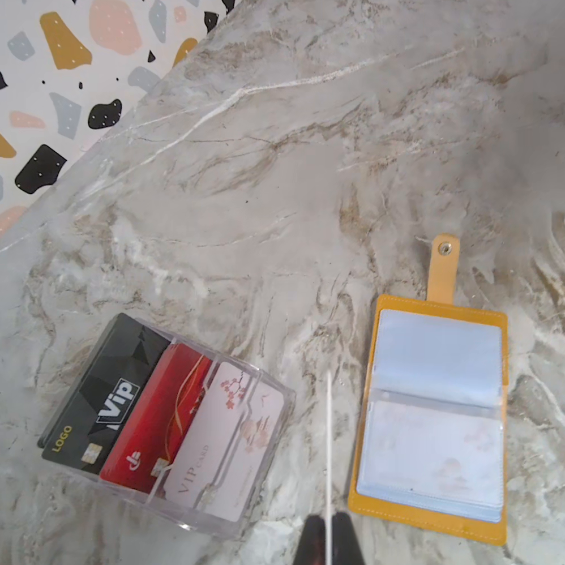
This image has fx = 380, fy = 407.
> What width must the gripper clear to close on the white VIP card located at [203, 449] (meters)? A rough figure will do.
0.03 m
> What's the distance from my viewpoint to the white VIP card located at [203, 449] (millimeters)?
254 mm
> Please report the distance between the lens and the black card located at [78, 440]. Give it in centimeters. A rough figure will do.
24 cm
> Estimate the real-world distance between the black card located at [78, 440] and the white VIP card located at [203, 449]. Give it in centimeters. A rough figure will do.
8 cm
